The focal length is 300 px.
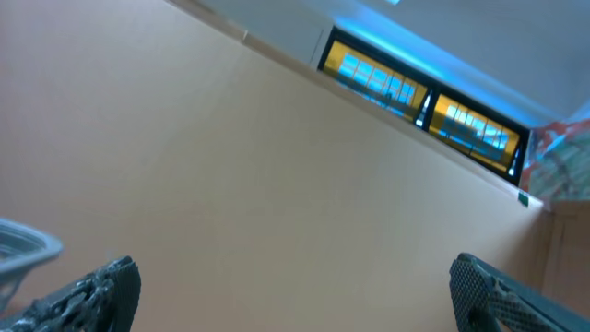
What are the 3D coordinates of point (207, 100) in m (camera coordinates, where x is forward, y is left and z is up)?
(0.651, 0.192, 0.145)

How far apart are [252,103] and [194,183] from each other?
0.22m

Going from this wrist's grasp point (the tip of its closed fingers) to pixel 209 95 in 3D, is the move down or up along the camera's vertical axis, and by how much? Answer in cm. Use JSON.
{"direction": "up", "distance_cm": 19.0}

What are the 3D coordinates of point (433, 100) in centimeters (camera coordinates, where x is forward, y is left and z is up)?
(171.3, -79.1, 37.9)

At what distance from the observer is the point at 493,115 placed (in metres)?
1.77

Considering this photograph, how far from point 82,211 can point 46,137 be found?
0.504 ft

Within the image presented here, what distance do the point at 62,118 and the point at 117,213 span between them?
209 mm

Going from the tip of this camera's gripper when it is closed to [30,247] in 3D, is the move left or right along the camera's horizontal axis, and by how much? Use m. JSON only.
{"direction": "left", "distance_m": 0.343}

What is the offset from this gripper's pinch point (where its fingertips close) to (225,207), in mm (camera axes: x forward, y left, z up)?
(554, 152, -55)

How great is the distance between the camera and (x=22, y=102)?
551mm

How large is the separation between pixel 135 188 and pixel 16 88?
0.28 m

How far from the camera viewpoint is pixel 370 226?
0.75 meters

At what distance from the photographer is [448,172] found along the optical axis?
0.83 m

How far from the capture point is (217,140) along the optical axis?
25.68 inches

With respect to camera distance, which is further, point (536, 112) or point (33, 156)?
point (536, 112)

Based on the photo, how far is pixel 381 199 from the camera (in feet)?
2.50

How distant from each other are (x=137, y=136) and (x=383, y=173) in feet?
1.89

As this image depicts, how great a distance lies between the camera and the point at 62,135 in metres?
0.57

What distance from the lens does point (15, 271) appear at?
32.4 cm

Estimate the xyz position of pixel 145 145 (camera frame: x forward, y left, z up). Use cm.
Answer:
(60.9, 30.9, 4.4)

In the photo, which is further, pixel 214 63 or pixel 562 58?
pixel 562 58

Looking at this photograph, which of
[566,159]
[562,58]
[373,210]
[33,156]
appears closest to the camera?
[33,156]

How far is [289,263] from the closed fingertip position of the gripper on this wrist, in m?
0.62

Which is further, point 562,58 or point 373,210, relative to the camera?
point 562,58

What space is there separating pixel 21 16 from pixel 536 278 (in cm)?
145.1

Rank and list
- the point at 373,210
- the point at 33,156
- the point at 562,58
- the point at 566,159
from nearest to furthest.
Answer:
the point at 33,156
the point at 373,210
the point at 562,58
the point at 566,159

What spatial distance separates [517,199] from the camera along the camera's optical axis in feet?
2.95
